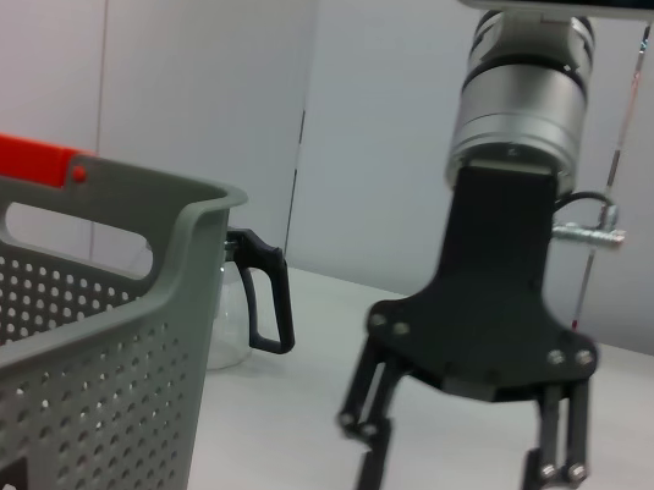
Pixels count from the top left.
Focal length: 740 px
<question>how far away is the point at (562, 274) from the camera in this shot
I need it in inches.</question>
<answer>36.9 in</answer>
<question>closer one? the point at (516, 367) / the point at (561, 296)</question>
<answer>the point at (516, 367)</answer>
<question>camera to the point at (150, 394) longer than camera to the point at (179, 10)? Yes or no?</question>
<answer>no</answer>
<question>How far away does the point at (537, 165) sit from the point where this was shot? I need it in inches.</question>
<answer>12.6 in</answer>
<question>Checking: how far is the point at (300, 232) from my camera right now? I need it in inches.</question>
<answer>40.5 in</answer>
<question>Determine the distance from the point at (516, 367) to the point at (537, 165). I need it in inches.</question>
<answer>3.5 in</answer>
